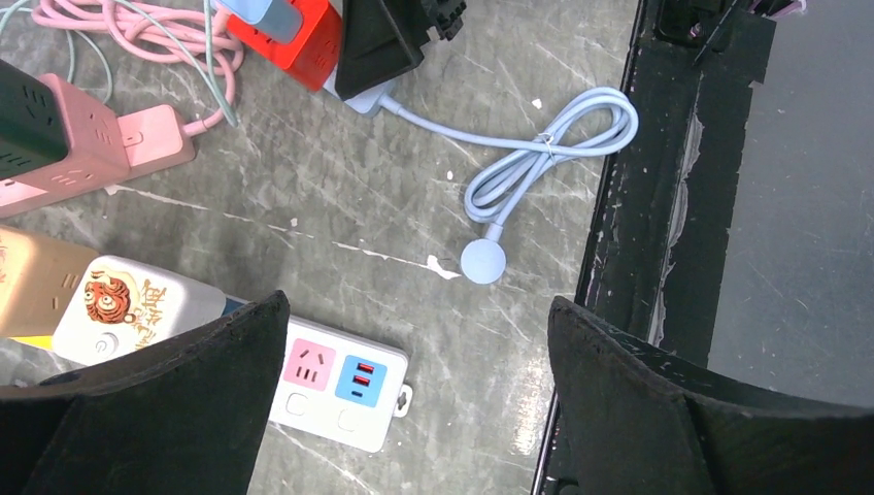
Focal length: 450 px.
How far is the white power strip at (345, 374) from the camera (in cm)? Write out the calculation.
Actual span ≈ 7.9 cm
Endpoints: (326, 438), (357, 337)
Apparent span = √((357 - 326)² + (438 - 337)²) = 106 px
Distance from the camera = focal length · actual span / apparent span = 450 · 7.9 / 106 = 33.5 cm
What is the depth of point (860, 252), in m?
0.406
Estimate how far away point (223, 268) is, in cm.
38.1
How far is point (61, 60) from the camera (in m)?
0.394
